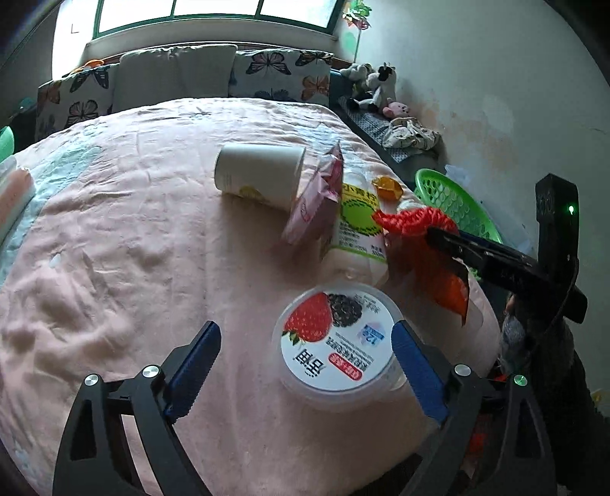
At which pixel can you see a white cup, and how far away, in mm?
(259, 175), 206 mm

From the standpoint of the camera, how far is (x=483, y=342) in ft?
0.699

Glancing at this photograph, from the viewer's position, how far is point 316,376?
0.412 ft

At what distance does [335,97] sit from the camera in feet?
3.869

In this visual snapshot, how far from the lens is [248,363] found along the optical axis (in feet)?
0.490

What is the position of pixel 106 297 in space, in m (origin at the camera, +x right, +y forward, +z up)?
(-0.163, 0.141, -0.031)

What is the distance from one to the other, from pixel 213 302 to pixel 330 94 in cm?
143.8

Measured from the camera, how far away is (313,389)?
12.0 cm

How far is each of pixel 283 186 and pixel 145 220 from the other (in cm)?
14.3

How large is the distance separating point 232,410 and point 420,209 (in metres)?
0.222

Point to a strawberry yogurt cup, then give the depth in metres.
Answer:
[337, 339], 0.139 metres

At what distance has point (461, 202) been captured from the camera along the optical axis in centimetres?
47.1

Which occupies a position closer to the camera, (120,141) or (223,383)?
(223,383)

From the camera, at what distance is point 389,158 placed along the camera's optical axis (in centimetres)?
102.5

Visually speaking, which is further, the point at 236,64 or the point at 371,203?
the point at 236,64

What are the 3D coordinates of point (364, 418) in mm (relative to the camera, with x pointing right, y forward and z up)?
(45, 142, -119)

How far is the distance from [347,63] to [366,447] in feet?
6.266

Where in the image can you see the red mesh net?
(415, 221)

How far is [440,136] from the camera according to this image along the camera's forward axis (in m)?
0.951

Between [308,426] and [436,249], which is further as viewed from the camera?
[436,249]

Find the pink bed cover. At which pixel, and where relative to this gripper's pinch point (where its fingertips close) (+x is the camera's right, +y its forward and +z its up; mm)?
(134, 229), offset (-166, 54, 64)
